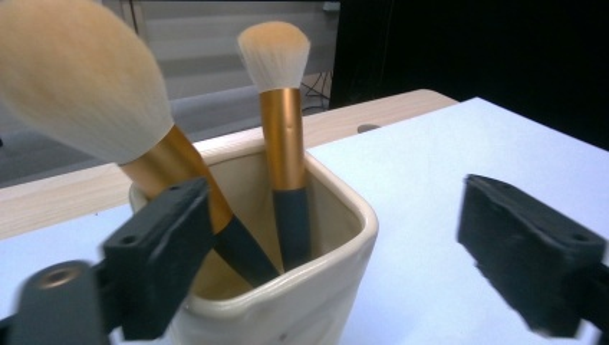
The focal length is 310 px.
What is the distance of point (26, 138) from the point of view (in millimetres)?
1388

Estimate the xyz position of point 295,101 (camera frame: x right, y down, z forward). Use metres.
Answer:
(-0.004, -0.032, 0.141)

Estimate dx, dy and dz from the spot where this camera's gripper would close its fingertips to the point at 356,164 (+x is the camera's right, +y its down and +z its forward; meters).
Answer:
(0.049, -0.016, 0.235)

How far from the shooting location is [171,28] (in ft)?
3.941

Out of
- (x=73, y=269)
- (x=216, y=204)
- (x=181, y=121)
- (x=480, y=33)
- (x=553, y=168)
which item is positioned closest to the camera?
(x=73, y=269)

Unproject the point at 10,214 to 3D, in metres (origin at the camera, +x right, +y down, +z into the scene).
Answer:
(-0.251, 0.036, 0.265)

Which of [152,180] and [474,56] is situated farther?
[474,56]

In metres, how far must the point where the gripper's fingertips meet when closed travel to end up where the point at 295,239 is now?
0.044

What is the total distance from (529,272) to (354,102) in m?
1.500

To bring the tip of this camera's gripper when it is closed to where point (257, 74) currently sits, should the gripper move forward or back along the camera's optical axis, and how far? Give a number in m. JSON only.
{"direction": "forward", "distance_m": 0.024}

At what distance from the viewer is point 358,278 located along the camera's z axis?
0.129 meters

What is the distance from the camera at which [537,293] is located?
0.066 metres

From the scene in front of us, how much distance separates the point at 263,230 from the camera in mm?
190

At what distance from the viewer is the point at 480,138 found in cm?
43.5

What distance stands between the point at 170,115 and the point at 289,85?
5.2 cm

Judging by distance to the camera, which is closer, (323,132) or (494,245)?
(494,245)

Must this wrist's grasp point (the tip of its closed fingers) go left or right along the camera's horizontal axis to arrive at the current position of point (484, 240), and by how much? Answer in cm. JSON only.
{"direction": "right", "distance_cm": 3.8}

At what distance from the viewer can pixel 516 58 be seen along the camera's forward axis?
0.925m

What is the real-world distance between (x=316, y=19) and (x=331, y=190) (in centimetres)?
166.5

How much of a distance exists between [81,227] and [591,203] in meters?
0.494

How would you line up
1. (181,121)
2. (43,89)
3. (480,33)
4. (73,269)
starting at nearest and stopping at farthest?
(73,269), (43,89), (480,33), (181,121)

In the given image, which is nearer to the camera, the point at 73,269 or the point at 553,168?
the point at 73,269

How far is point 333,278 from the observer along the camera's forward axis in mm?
112

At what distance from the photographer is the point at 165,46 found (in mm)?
1226

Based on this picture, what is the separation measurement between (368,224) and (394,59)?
140.7 centimetres

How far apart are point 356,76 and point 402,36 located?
249mm

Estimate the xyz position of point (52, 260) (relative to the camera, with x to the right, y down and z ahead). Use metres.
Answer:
(-0.174, 0.061, 0.213)
